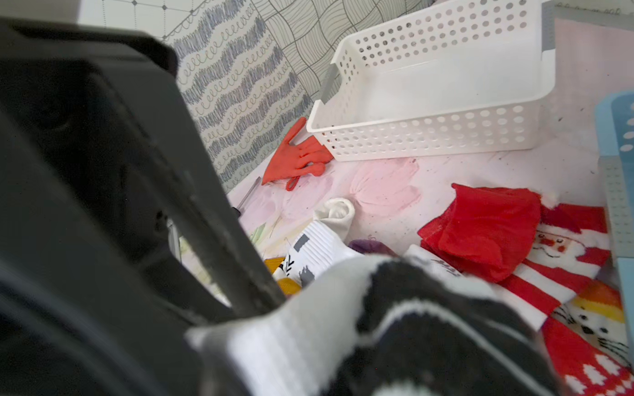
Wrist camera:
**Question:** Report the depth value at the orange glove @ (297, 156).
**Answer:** 0.544 meters

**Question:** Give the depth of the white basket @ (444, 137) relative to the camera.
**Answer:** 0.384 meters

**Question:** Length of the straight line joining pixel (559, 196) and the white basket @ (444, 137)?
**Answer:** 0.130 meters

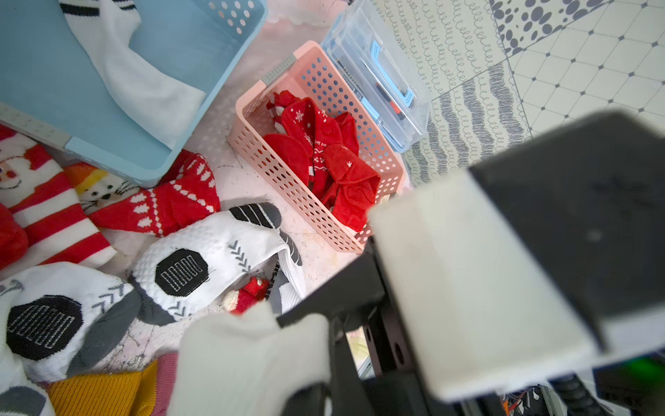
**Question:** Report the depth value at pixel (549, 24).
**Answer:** 0.430 meters

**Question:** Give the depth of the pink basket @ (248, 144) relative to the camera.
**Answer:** 0.321 meters

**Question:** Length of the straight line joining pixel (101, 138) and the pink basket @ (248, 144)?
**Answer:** 0.154 meters

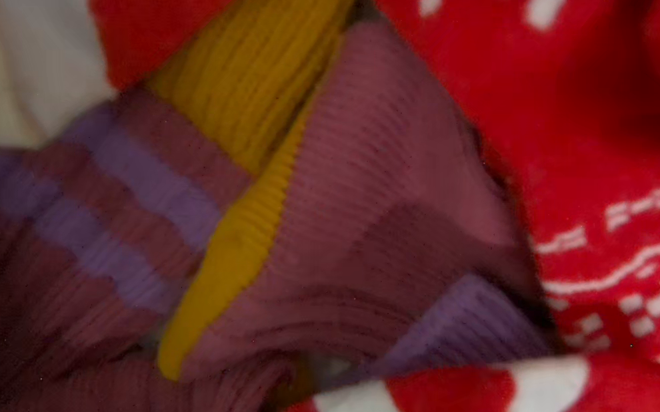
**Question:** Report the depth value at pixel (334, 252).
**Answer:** 0.083 meters

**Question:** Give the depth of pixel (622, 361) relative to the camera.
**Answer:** 0.074 meters

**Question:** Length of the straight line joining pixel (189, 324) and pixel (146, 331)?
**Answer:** 0.024 meters

